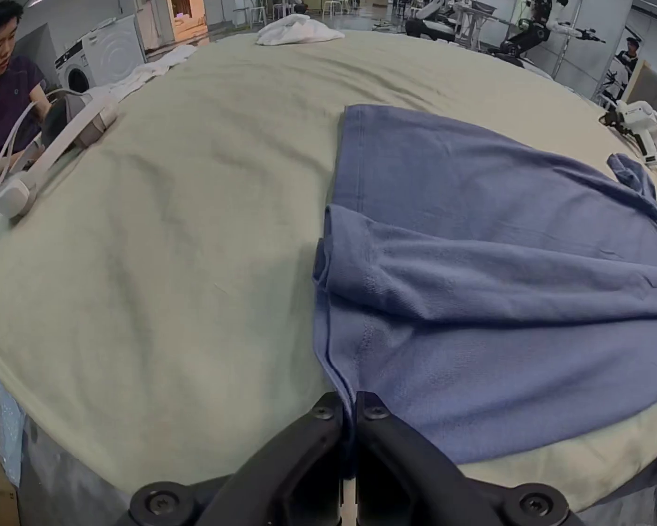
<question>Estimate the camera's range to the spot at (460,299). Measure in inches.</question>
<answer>5.5 in</answer>
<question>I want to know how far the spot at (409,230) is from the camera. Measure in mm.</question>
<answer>176 mm</answer>
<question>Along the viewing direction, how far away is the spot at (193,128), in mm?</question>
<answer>262 mm</answer>
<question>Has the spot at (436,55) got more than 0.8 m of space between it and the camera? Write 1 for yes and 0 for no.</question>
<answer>0</answer>
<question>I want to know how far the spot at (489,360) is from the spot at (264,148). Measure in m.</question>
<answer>0.241 m</answer>
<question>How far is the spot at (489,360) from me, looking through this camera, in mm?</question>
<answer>129 mm</answer>
